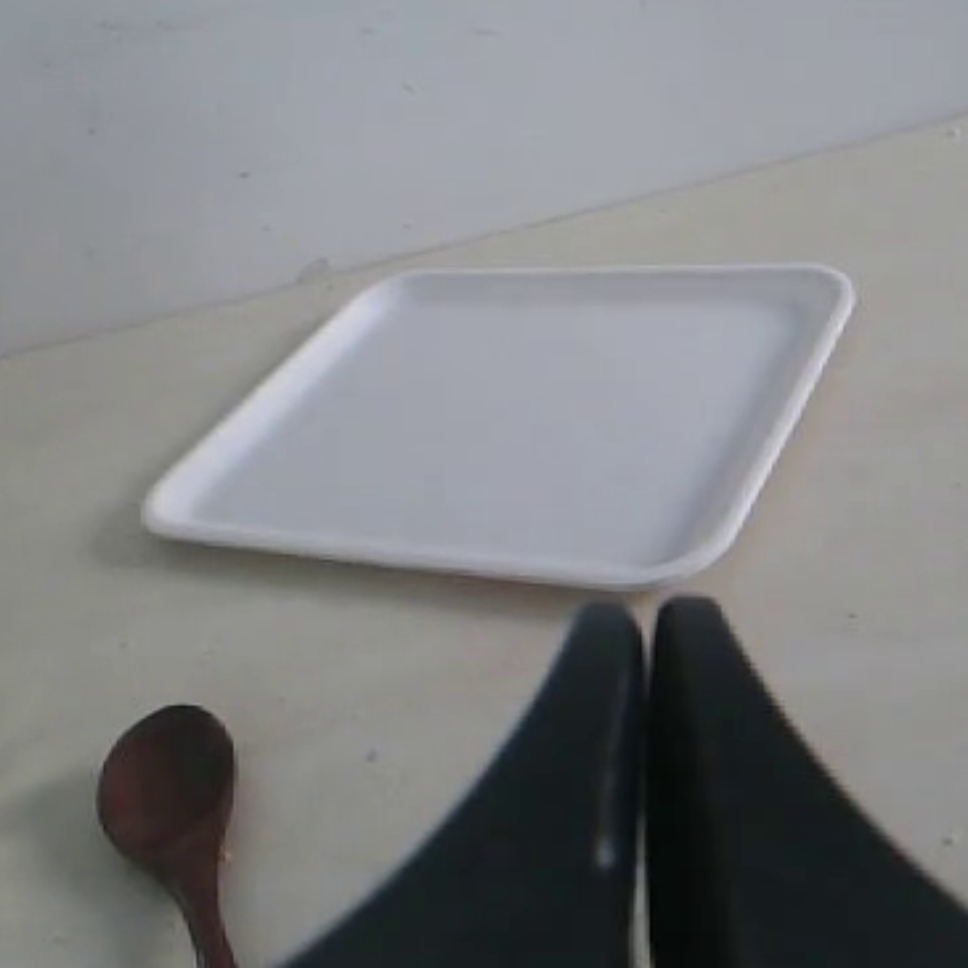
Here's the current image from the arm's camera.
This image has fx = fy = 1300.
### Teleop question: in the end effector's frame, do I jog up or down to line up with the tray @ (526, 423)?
down

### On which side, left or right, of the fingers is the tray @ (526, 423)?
left

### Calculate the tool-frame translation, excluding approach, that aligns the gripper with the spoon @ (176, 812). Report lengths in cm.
left: 13.5 cm / down: 18.8 cm

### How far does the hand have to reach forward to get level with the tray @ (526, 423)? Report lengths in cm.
about 38.4 cm

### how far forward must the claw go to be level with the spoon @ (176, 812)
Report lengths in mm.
about 210 mm

